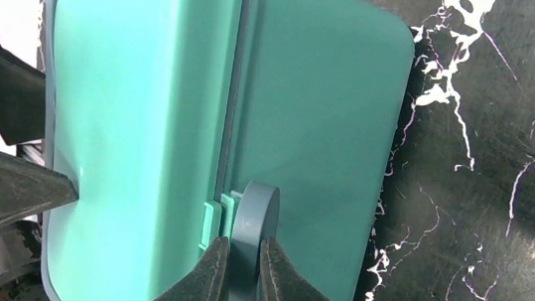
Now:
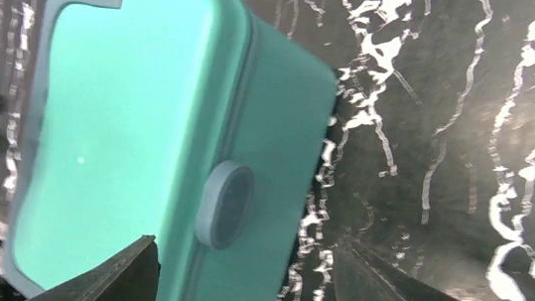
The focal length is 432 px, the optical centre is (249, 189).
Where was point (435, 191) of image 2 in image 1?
[526, 196]
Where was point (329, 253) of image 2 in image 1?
[381, 254]
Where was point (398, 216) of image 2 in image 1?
[472, 221]
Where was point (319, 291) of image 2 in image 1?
[370, 294]
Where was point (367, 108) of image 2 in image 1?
[444, 82]
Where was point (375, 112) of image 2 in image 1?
[453, 88]
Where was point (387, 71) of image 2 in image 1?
[476, 31]
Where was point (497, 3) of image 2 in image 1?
out of view
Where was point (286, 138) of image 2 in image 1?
[332, 129]
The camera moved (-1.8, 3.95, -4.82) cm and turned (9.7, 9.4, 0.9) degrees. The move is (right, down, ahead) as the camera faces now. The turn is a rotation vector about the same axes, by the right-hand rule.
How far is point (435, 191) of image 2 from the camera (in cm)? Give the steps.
In image 1: (526, 196)
Lens distortion: small
Corrected for the turn = (526, 196) rotated by (-9.7, -9.4, -0.9) degrees = (439, 263)
Parallax in y = 263 - 191 = 72 px
Pixels from centre = 263 - 189 = 74 px
Depth = (focal length × move down - pixels from centre × move ahead) / parallax = (432 × 3.95 - 74 × (-4.82)) / 72 = (1706.4 - (-356.68)) / 72 = 2063.08 / 72 = 28.7 cm
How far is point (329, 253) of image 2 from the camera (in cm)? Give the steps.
In image 1: (381, 254)
Lens distortion: small
Corrected for the turn = (381, 254) rotated by (-9.7, -9.4, -0.9) degrees = (312, 326)
Parallax in y = 326 - 253 = 73 px
Pixels from centre = 326 - 189 = 137 px
Depth = (focal length × move down - pixels from centre × move ahead) / parallax = (432 × 3.95 - 137 × (-4.82)) / 73 = (1706.4 - (-660.34)) / 73 = 2366.74 / 73 = 32.4 cm
